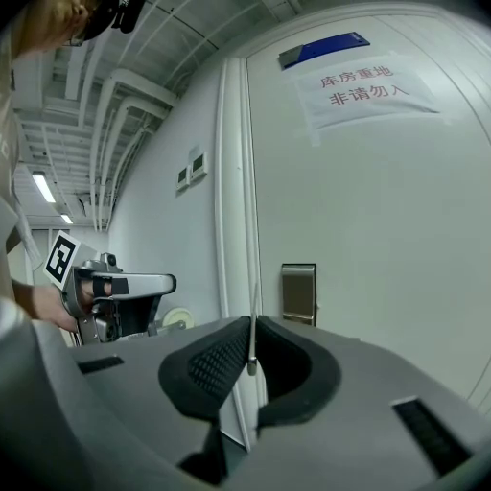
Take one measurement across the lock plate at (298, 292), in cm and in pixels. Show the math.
Real size: about 6.8 cm
Edges: (282, 295), (316, 294)
Size in the image = sqrt((316 - 282)^2 + (295 - 294)^2) = 34 px
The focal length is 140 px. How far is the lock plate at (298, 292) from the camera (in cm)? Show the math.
Depth = focal length * real size / size in the image = 140 * 6.8 / 34 = 28.0 cm
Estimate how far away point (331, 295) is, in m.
0.242
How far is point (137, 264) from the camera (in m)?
0.982
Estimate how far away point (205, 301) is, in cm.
45.0
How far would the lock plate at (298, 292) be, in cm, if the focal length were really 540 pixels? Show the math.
Depth = focal length * real size / size in the image = 540 * 6.8 / 34 = 108.0 cm
